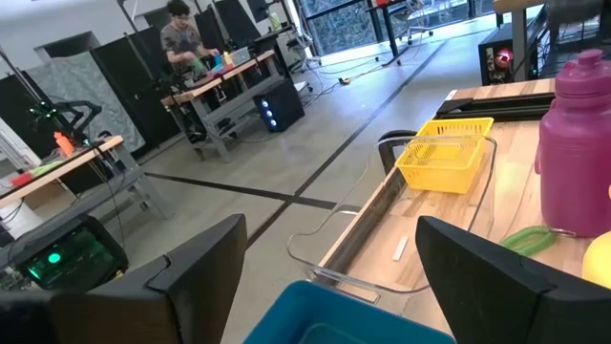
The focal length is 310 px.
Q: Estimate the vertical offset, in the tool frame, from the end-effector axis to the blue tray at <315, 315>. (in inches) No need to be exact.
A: For the arm to point straight at the blue tray at <315, 315>, its up/down shift in the end effector's frame is 9 inches down.
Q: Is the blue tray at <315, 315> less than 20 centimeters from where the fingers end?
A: No
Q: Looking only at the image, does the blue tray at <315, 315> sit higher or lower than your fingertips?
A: The blue tray at <315, 315> is lower in the image.
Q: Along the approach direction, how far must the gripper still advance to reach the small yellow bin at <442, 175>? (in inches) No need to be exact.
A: I'd say 14 inches.
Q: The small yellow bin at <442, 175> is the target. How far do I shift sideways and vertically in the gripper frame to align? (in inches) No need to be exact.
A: Move the gripper 8 inches to the right and 4 inches down.
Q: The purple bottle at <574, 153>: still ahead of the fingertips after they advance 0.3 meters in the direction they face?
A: No
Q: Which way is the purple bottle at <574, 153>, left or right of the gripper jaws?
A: I'm going with right.
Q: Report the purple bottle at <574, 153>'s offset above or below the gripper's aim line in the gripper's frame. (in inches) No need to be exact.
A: The up/down offset of the purple bottle at <574, 153> from the tool axis, in the gripper's own frame, is 1 inch down.
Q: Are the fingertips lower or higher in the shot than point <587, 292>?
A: In the shot, the fingertips appear higher than point <587, 292>.
